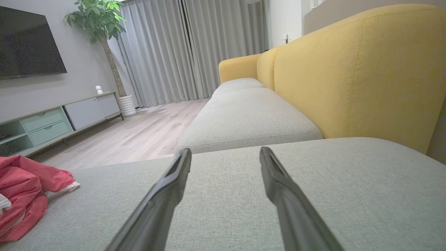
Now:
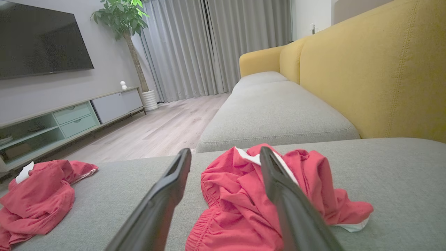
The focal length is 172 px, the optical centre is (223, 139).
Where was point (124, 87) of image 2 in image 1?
[99, 92]
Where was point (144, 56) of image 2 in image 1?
[121, 60]
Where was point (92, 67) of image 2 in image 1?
[64, 71]
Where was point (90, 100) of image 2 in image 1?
[62, 106]
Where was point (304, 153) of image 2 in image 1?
hidden
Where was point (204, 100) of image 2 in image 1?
[184, 105]
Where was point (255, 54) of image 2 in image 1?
[233, 61]
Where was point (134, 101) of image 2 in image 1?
[111, 107]
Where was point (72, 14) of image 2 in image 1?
[43, 16]
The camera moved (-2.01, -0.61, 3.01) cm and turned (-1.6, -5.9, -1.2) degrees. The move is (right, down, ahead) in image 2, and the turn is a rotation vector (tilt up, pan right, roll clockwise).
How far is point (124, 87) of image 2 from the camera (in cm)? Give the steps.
Same point in image 1: (99, 92)
Lens distortion: small
With the camera's turn undone = (99, 92) rotated by (1.6, 5.9, 1.2) degrees = (124, 88)
Shift in y = 88 - 87 = 1 px, too small to triangulate
Estimated depth: about 277.7 cm
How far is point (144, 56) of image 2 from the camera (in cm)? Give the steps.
Same point in image 1: (121, 60)
Lens distortion: small
With the camera's turn undone = (121, 60) rotated by (1.6, 5.9, 1.2) degrees = (144, 57)
Shift in y = 57 - 56 = 1 px, too small to triangulate
Estimated depth: about 357.0 cm
